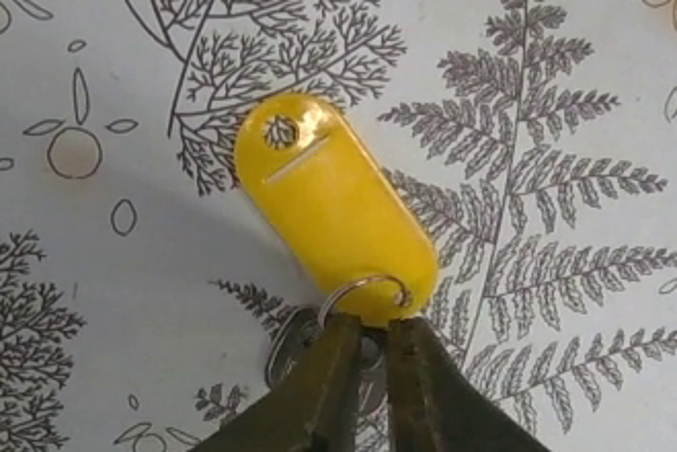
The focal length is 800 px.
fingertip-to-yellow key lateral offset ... Left: 0.6 centimetres
